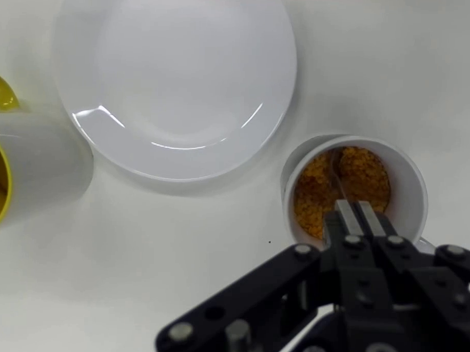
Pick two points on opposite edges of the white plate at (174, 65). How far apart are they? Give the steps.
Physical size ~ 18.6 cm
Opposite edges: (58, 89), (293, 89)
Size in the image = 293 - 58 = 235 px
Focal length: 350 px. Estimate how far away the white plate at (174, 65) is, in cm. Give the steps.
Depth = focal length * physical size / size in the image = 350 * 18.6 / 235 = 27.7 cm
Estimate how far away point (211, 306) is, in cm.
9.2
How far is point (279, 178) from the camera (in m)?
0.308
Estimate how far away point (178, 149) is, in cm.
29.5
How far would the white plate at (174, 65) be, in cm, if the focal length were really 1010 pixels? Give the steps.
Depth = focal length * physical size / size in the image = 1010 * 18.6 / 235 = 79.9 cm
